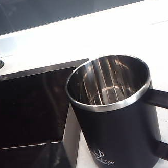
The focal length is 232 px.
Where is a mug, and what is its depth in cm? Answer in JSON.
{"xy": [117, 115], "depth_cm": 20.0}
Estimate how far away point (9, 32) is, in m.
0.617
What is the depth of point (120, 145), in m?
0.219
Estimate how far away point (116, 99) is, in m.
0.272
